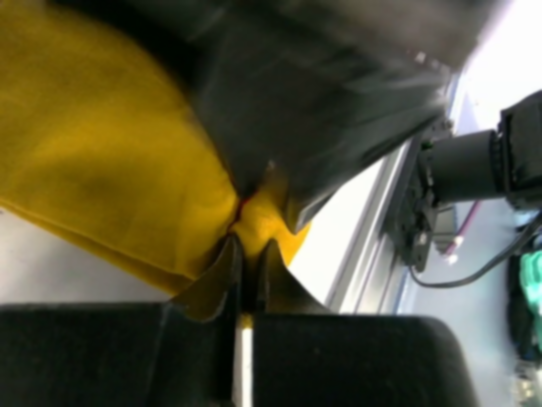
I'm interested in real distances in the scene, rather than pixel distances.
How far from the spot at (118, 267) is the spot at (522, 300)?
64.3 cm
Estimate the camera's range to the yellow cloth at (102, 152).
11.8 cm
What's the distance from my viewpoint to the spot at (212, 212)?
14.1 cm
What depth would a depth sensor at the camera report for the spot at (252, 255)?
12.1 cm
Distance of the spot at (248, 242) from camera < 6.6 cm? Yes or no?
no
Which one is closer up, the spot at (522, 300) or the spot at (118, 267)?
the spot at (118, 267)
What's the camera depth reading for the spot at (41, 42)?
10.8 cm
